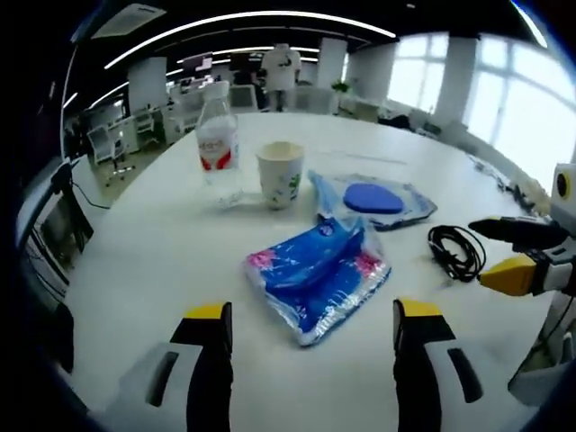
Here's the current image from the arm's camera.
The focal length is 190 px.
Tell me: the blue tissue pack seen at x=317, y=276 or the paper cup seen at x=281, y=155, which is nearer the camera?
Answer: blue tissue pack
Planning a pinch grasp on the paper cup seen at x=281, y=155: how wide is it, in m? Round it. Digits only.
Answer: 0.05
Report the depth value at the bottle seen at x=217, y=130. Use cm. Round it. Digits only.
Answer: 19
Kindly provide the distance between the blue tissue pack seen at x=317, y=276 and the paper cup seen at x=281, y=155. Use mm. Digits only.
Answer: 185
